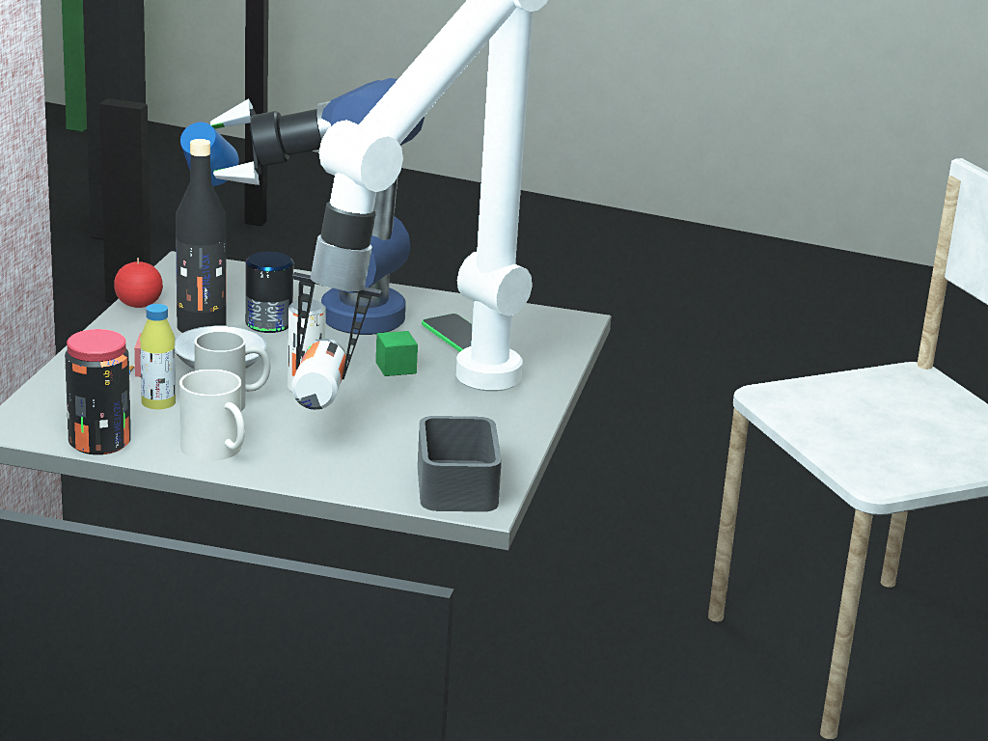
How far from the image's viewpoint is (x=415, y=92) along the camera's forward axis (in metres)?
2.510

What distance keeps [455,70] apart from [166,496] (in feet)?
5.042

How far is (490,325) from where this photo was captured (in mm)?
2801

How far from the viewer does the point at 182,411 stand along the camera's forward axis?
8.425ft

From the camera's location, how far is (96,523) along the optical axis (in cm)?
368.7

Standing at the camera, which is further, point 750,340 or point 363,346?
point 750,340

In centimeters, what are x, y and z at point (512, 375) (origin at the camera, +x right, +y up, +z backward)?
(2.8, -0.8, -282.8)

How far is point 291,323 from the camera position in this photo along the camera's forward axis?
273.3 centimetres

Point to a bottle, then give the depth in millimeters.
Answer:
[157, 360], 2677 millimeters

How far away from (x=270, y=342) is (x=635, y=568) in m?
1.031

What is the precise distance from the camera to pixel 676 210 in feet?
17.751

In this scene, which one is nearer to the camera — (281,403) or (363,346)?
(281,403)

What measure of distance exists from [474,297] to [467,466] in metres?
0.401

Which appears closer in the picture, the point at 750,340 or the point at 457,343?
the point at 457,343

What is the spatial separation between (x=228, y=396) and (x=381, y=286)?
19.85 inches

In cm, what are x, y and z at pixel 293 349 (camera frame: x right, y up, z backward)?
(-28.8, 3.0, -274.7)

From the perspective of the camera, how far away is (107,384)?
8.301 ft

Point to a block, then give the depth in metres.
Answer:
(397, 353), 2.841 metres

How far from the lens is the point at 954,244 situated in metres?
3.337
